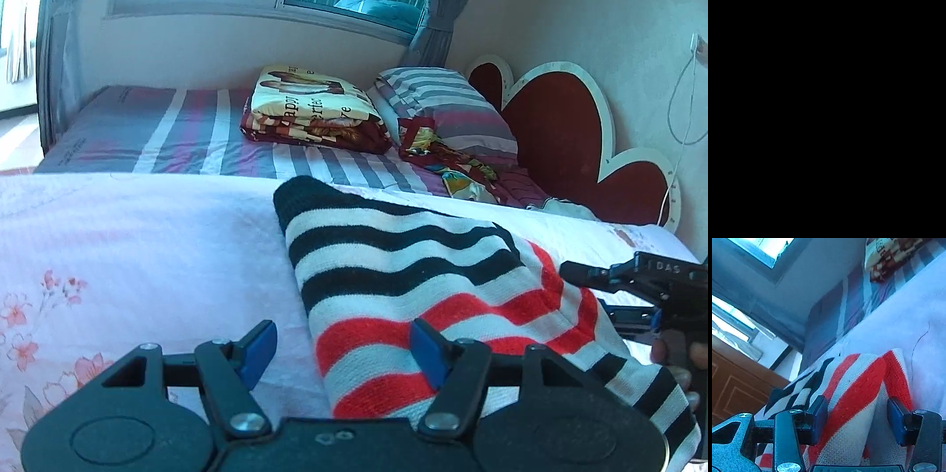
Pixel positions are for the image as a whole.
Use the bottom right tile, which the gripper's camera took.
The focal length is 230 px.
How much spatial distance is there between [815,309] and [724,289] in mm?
781

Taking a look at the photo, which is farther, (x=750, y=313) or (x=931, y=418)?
(x=750, y=313)

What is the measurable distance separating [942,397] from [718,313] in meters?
4.345

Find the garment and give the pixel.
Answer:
(851, 410)

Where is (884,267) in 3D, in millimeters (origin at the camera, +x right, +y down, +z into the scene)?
(246, -397, 964)

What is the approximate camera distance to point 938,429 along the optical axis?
74 millimetres

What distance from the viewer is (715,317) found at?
150.13 inches

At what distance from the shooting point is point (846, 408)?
0.420 feet

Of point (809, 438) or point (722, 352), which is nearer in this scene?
point (809, 438)

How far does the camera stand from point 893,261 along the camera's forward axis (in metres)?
0.931

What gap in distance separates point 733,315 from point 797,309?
2563 millimetres

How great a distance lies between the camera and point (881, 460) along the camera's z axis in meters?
0.118

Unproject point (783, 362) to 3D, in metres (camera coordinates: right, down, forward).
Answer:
(-0.791, 0.125, 3.935)

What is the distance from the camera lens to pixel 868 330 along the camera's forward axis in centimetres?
27.0

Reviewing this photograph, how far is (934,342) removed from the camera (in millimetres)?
166

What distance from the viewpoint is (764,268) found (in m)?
1.774

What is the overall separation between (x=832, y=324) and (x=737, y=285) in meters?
0.977

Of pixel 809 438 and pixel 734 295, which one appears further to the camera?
pixel 734 295
